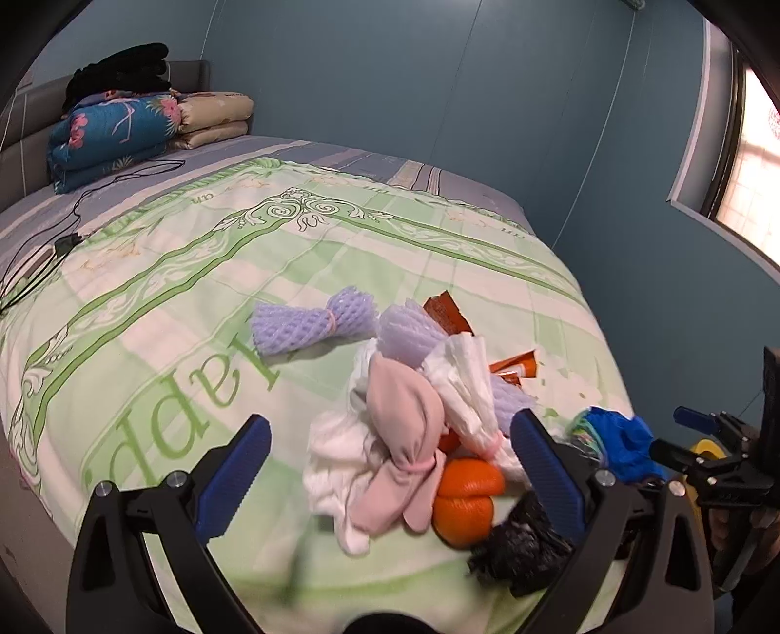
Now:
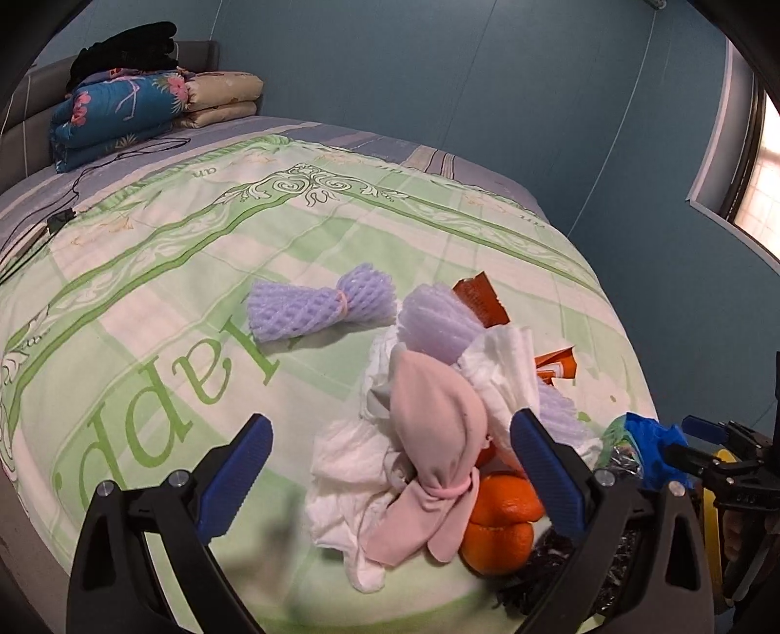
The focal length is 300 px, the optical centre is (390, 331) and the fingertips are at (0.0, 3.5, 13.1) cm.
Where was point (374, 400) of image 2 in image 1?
[355, 397]
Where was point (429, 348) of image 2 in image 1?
[400, 355]
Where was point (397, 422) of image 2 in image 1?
[372, 412]
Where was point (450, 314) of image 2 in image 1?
[416, 327]
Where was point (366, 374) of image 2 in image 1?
[351, 378]
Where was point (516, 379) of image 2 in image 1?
[469, 377]
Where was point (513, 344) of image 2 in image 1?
[464, 349]
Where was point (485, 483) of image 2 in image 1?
[452, 464]
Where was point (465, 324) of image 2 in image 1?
[429, 334]
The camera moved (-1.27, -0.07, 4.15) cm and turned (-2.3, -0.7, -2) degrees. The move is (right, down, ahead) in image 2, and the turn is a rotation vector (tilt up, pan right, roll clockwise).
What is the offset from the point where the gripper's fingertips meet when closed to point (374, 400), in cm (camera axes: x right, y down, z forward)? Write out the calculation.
Match in image 1: (355, 397)
Lens distortion: too large to triangulate
Depth by eye ≈ 14.2 cm
Right of the camera = (x − centre x) × depth / focal length = (374 − 390) × 14.2 / 300 = -0.8 cm
Down from the camera = (y − centre y) × depth / focal length = (400 − 331) × 14.2 / 300 = 3.3 cm
Offset = (right, down, depth) − fingertips = (-0.8, 3.3, 14.2) − (0.0, 3.5, 13.1) = (-0.8, -0.2, 1.1) cm
Between the fingers? maybe
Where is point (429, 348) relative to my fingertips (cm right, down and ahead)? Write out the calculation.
Match in image 1: (400, 355)
Lens distortion: small
Without the rotation = (400, 355) rotated by (2.3, 0.7, 2) degrees = (403, 343)
Parallax in x = 403 − 429 = -26 px
Pixels from centre = 403 − 390 = 13 px
Depth = (focal length × move right − pixels from centre × move ahead) / parallax = (300 × (-1.27) − 13 × 4.15) / (-26) = (-381 − 53.95) / (-26) = -434.95 / (-26) = 16.7 cm
Right of the camera = (x − centre x) × depth / focal length = (429 − 390) × 16.7 / 300 = 2.2 cm
Down from the camera = (y − centre y) × depth / focal length = (348 − 331) × 16.7 / 300 = 0.9 cm
Offset = (right, down, depth) − fingertips = (2.2, 0.9, 16.7) − (0.0, 3.5, 13.1) = (2.2, -2.6, 3.6) cm
Between the fingers? no
